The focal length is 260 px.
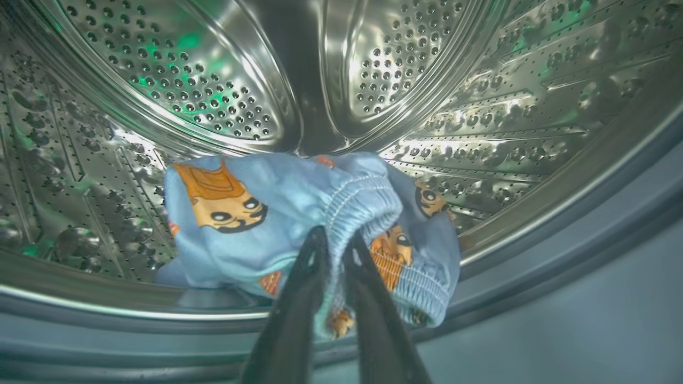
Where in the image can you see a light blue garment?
[256,223]

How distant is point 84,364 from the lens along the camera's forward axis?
0.10 m

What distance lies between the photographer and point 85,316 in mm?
106

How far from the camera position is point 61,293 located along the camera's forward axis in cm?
10.9

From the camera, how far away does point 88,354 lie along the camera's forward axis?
101 millimetres
